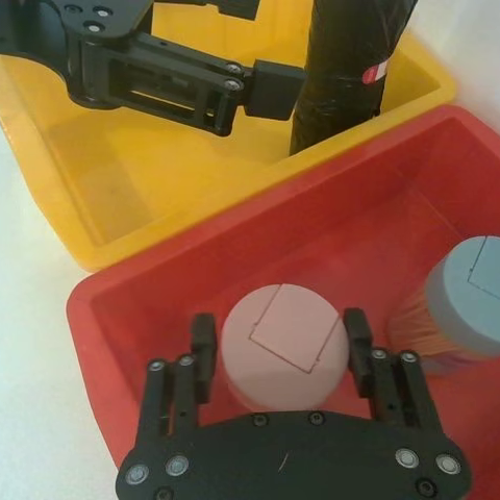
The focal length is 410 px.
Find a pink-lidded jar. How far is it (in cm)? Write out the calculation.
Pixel: (282, 344)
Opposite edges: (220, 347), (347, 347)
Apparent size = 347 - 220 = 127 px
Real size ~ 5.0 cm
Distance from the camera = focal length * real size / apparent size = 410 * 5.0 / 127 = 16.1 cm
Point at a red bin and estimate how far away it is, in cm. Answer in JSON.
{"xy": [136, 311], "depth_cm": 20.7}
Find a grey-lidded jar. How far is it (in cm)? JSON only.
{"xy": [491, 286], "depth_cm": 17.0}
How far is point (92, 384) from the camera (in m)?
0.159
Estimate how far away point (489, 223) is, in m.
0.246
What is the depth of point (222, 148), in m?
0.299
